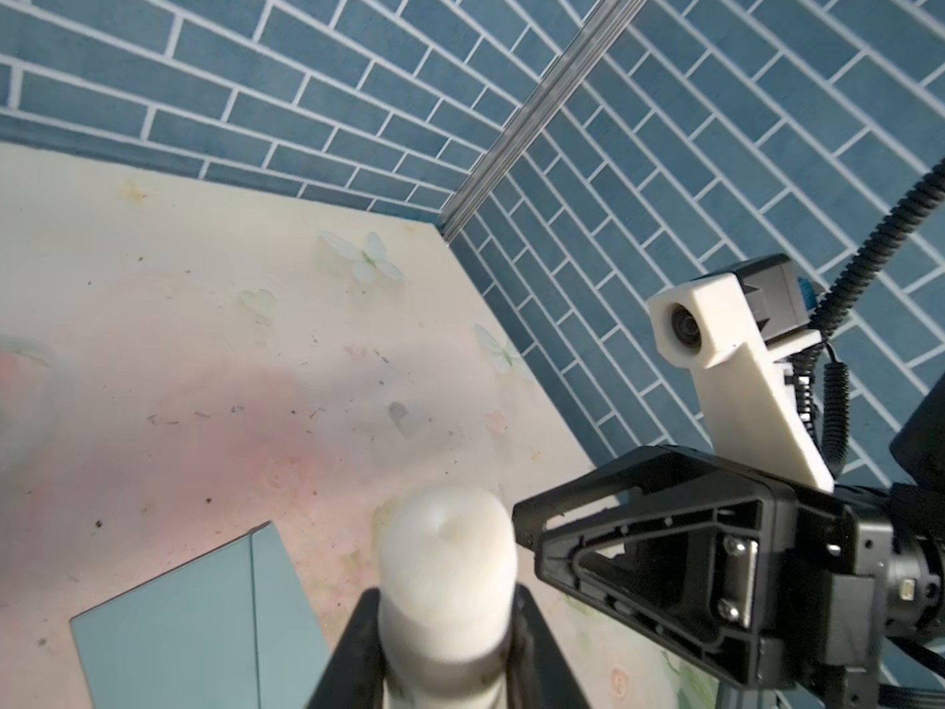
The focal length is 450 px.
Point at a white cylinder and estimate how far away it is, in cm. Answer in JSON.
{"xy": [447, 549], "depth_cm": 7.0}
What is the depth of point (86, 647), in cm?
21.8
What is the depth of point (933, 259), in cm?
46.5
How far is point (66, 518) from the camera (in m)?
0.242
